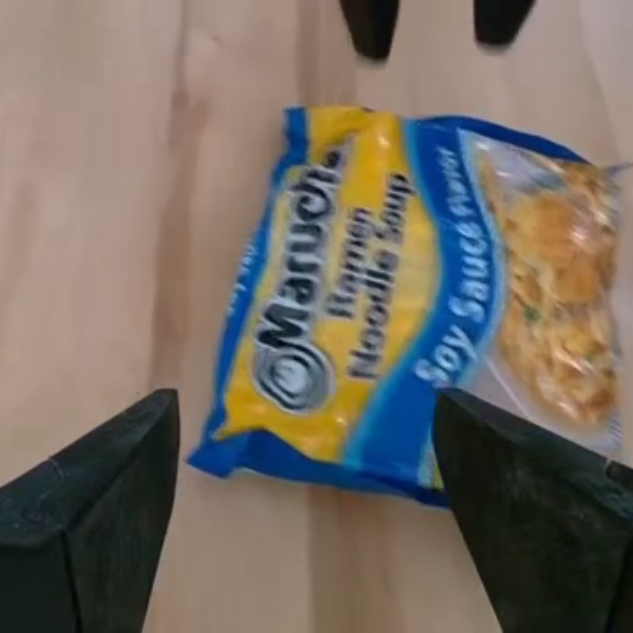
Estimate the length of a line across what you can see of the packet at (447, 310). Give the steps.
Physical size ≈ 10.6 cm
Opposite edges: (236, 282), (615, 333)
Apparent size = √((615 − 236)² + (333 − 282)²) = 382 px
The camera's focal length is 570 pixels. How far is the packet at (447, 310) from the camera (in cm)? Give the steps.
Depth = focal length × physical size / apparent size = 570 × 10.6 / 382 = 15.8 cm
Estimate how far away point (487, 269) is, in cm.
15.6
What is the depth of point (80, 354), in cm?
16.5
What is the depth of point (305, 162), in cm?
17.2
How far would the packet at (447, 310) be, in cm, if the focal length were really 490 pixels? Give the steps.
Depth = focal length × physical size / apparent size = 490 × 10.6 / 382 = 13.6 cm
